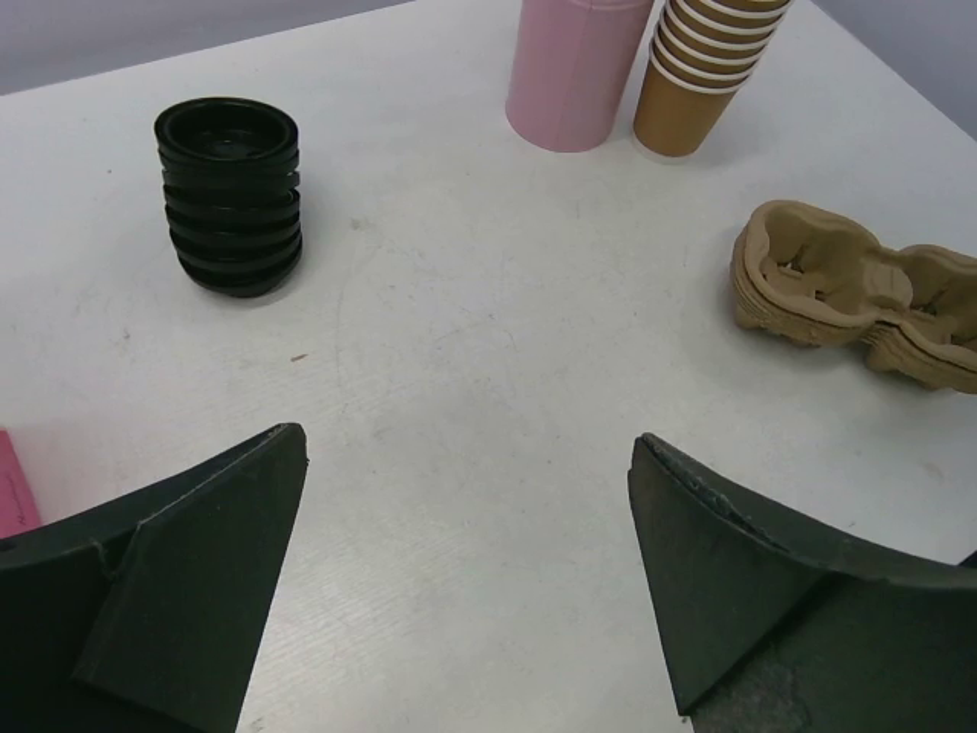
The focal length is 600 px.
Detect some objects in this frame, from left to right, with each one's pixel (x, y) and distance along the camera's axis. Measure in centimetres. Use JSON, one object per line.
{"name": "black plastic lid stack", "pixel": [231, 165], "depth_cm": 37.5}
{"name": "pink object", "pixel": [573, 63], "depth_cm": 47.5}
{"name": "brown cardboard cup carrier", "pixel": [673, 116], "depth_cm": 53.0}
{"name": "brown cardboard cup carrier", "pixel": [690, 37], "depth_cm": 46.1}
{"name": "brown paper cup stack", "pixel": [702, 52], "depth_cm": 46.7}
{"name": "brown cardboard cup carrier", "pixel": [800, 272], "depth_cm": 48.2}

